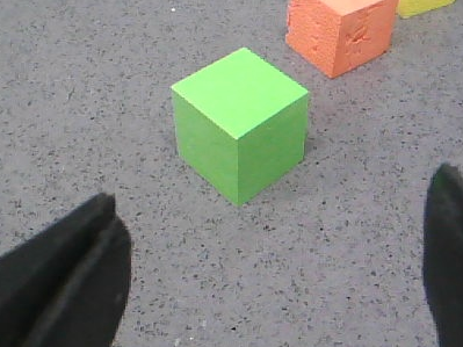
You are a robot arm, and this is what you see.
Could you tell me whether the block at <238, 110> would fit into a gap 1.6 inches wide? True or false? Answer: False.
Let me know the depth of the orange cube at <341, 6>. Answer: 16.4 inches.
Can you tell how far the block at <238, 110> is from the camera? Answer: 13.0 inches.
